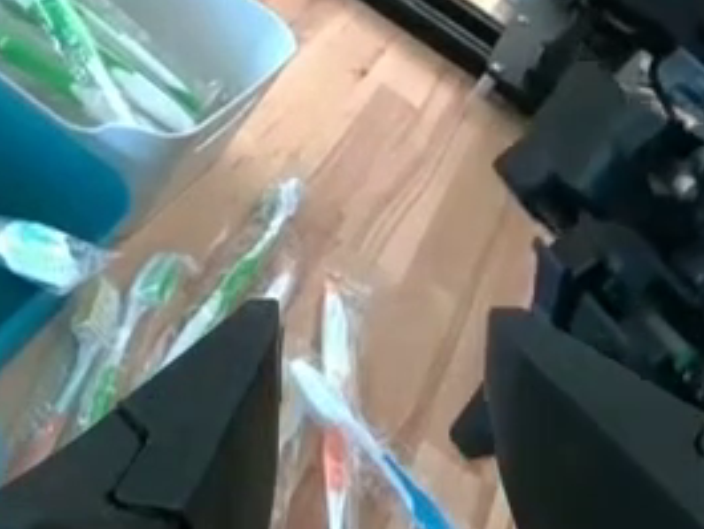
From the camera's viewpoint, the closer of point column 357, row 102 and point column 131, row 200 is point column 131, row 200.
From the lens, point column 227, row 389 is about 8.0 cm away.
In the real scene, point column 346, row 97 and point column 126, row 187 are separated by 26.5 cm, point to point.
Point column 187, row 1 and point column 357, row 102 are 16.0 cm apart.
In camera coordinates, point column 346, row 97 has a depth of 58.1 cm.
